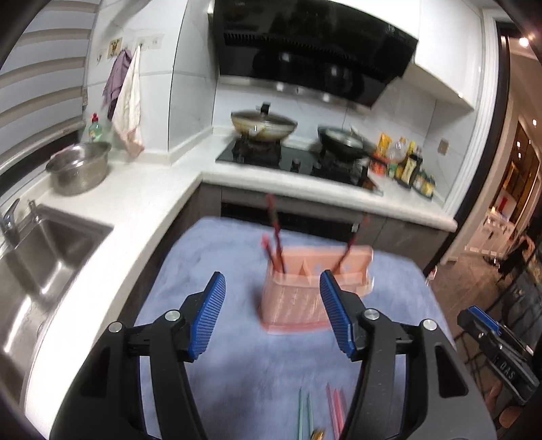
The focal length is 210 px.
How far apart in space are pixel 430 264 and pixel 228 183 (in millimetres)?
1263

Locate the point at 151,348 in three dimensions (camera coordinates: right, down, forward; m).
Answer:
(-0.042, 0.045, 0.054)

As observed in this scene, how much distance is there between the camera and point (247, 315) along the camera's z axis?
35.7 cm

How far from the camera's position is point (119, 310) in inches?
10.93

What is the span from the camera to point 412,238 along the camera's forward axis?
89.0cm

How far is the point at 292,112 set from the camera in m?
1.117

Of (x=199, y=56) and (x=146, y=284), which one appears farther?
(x=199, y=56)

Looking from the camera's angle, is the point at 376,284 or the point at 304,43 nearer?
the point at 376,284

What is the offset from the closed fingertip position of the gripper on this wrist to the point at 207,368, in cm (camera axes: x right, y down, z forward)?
(-10.0, 19.9, 12.4)

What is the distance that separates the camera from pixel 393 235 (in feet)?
2.892

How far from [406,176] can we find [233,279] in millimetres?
1118

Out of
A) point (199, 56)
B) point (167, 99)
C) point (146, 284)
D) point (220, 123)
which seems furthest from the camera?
point (220, 123)

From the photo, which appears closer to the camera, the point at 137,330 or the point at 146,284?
the point at 137,330

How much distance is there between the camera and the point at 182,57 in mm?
528

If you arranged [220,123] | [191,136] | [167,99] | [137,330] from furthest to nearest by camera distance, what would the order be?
[220,123], [191,136], [167,99], [137,330]

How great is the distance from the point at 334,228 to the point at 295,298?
63.1 centimetres

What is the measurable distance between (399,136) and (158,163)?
142.3 cm

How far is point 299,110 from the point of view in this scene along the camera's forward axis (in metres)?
1.107

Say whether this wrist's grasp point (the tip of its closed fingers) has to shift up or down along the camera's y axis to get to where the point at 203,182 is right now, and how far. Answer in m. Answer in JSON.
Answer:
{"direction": "up", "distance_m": 0.175}

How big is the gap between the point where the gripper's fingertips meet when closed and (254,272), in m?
0.332

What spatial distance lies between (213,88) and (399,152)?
121.0cm

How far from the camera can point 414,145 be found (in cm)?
96.0

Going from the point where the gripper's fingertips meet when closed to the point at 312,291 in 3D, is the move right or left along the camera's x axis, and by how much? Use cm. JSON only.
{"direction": "right", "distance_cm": 6.0}

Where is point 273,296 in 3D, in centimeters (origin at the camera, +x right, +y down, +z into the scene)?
(0.4, 11.1, 28.8)

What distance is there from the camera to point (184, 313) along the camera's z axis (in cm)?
7.9

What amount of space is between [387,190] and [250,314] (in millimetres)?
917

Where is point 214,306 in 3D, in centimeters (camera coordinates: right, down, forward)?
(-2.9, 4.5, 9.8)
